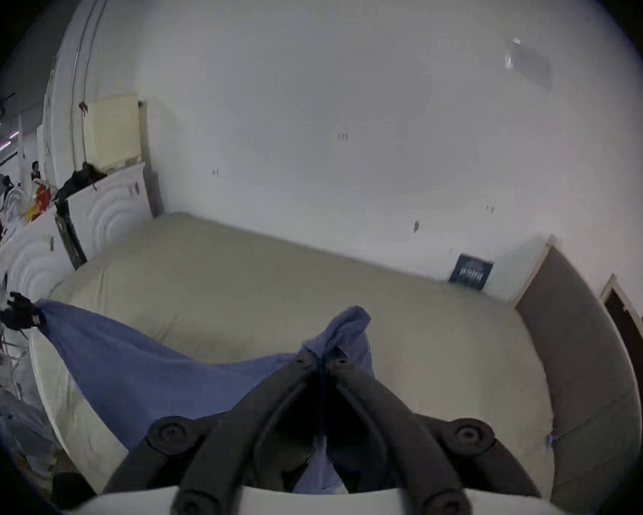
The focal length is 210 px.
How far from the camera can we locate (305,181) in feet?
2.684

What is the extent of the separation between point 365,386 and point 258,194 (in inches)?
37.90

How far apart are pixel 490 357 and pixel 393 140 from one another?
30.62 inches

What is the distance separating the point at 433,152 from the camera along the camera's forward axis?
1.986ft

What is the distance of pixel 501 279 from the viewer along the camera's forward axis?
28.51 inches

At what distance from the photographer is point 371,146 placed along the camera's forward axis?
2.191 ft

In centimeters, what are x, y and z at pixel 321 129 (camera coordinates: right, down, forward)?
(-0.1, -47.4, 68.7)

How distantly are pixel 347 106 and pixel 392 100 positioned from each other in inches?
6.19

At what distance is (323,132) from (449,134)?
1.479ft

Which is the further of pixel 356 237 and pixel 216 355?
pixel 356 237

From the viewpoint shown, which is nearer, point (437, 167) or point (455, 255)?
point (437, 167)

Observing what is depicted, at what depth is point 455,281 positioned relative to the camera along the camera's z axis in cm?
79.9

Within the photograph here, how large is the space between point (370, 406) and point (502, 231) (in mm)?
928

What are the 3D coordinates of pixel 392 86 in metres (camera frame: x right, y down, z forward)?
(0.238, -0.577, 0.527)

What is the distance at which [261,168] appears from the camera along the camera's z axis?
0.845m

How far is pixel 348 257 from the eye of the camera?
876 mm

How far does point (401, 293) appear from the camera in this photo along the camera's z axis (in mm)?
704

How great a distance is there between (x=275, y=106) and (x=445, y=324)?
39.60 inches

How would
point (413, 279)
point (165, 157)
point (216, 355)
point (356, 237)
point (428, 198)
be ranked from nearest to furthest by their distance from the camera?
point (216, 355) < point (428, 198) < point (413, 279) < point (356, 237) < point (165, 157)

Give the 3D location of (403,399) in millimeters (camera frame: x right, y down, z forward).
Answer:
(185, 324, 386)

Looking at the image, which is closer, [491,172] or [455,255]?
[491,172]

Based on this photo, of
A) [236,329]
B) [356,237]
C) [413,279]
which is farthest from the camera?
[356,237]

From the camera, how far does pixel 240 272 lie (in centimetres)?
72.7
